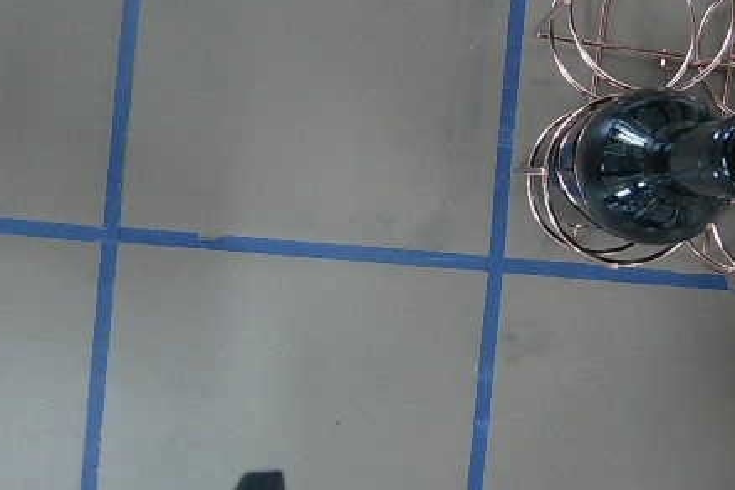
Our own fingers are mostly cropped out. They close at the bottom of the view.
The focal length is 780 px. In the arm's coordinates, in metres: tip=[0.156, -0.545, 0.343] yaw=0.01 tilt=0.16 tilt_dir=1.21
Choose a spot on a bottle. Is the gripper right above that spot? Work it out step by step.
Bottle: pixel (651, 170)
Where the gripper would land: (449, 309)
Offset right in the picture ≈ 0.078 m
Offset up in the picture ≈ 0.073 m
Picture right, in the arm's axes = (cos(yaw), sin(yaw)) = (cos(0.01), sin(0.01)) = (1.000, 0.010)
Picture up, in the arm's axes = (-sin(yaw), cos(yaw)) = (-0.010, 1.000)
Move = offset right × picture right + offset up × picture up = 0.078 × (1.000, 0.010) + 0.073 × (-0.010, 1.000) = (0.077, 0.074) m
Target = tip + move = (0.156, -0.545) + (0.077, 0.074) = (0.233, -0.471) m
Distance to move = √(0.077² + 0.074²) = 0.107 m
Lined up (within 0.02 m)? 0.107 ≥ 0.02, so no
